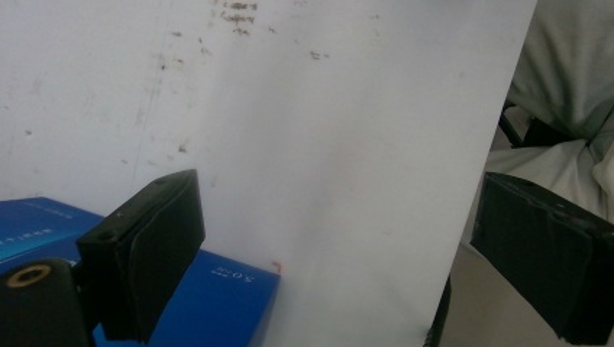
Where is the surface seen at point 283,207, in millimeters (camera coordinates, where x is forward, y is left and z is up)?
(280, 22, -30)

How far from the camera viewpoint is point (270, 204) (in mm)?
281

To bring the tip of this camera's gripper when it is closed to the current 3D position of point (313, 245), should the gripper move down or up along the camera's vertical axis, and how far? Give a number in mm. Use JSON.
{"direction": "down", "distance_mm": 56}

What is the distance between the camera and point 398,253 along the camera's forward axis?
0.27m

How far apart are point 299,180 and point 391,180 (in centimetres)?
8.0

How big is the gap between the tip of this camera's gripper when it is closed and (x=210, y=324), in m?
0.14

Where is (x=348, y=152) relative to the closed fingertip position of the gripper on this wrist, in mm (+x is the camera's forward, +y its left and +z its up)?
(159, -25, 26)

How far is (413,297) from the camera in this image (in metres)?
0.27

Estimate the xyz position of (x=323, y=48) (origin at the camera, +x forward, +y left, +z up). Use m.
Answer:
(0.269, -0.014, 0.108)

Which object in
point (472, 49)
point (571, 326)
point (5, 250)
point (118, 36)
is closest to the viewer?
point (571, 326)

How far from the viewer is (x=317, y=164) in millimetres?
275

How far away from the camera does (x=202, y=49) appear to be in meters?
0.28

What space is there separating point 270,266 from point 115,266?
0.774 ft

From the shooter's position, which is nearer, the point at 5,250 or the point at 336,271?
the point at 5,250

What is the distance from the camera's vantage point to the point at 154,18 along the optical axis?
28.1cm

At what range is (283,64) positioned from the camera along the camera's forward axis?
27.3 centimetres

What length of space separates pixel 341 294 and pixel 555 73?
1.231ft

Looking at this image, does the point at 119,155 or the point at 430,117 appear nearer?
the point at 430,117

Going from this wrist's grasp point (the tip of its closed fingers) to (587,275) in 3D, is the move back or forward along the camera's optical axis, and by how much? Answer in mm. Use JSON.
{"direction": "back", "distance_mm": 54}

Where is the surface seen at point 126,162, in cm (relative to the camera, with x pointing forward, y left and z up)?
(29.1, 16.9, 1.0)

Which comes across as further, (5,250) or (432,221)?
(432,221)

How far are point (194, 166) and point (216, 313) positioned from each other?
0.437ft

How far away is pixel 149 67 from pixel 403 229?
0.882ft

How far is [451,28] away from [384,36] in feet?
0.18

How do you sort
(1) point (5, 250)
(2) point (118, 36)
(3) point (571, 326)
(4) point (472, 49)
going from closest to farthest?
(3) point (571, 326) → (1) point (5, 250) → (4) point (472, 49) → (2) point (118, 36)

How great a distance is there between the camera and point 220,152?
0.28 meters

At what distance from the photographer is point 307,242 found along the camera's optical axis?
11.03 inches
